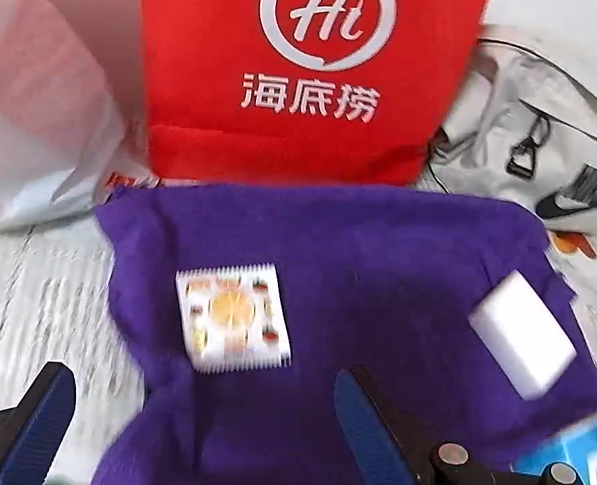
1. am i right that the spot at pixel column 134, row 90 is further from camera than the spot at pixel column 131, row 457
yes
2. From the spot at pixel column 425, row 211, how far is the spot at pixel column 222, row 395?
21.4 cm
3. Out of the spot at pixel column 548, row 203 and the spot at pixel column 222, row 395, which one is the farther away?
the spot at pixel column 548, row 203
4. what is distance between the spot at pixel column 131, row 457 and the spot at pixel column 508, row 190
36.8 cm
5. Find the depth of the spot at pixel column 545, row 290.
31.3 cm
